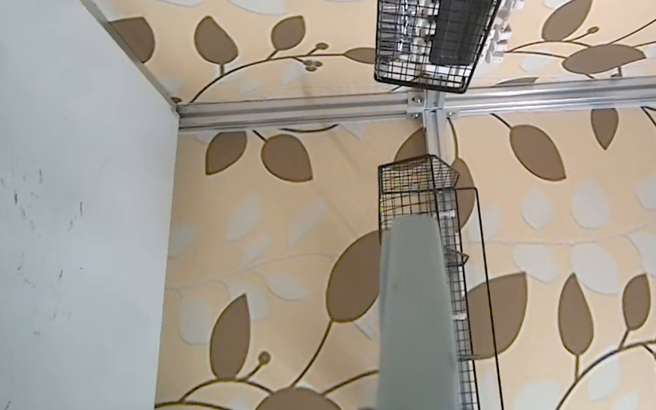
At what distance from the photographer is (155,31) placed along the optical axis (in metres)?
0.71

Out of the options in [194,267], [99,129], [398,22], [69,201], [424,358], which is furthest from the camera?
[194,267]

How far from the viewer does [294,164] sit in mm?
901

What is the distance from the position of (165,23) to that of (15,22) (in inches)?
8.67

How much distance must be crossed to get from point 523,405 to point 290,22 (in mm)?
590

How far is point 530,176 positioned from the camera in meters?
0.84

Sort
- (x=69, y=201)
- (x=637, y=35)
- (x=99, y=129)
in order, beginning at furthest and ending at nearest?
(x=637, y=35) > (x=99, y=129) > (x=69, y=201)

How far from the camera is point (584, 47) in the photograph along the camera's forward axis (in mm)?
746

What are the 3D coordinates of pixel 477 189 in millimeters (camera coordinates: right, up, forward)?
(246, 25, 844)

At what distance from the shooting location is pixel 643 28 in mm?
697

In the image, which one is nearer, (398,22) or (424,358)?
(424,358)

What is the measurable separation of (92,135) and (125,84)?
101 millimetres

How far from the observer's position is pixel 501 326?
0.79 metres

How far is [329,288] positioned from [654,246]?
517 millimetres

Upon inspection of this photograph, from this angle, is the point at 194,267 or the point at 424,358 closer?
the point at 424,358

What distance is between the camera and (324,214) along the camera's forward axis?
0.87 meters

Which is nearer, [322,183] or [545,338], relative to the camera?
[545,338]

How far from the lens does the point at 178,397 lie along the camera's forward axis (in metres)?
0.83

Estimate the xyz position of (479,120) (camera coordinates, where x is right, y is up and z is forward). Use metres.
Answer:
(0.260, 0.136, 0.873)

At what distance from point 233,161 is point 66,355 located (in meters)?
0.40

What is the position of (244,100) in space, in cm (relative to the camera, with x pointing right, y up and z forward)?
(-13.0, 16.5, 89.6)

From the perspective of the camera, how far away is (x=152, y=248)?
2.488 ft

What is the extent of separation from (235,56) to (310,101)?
16.4 cm
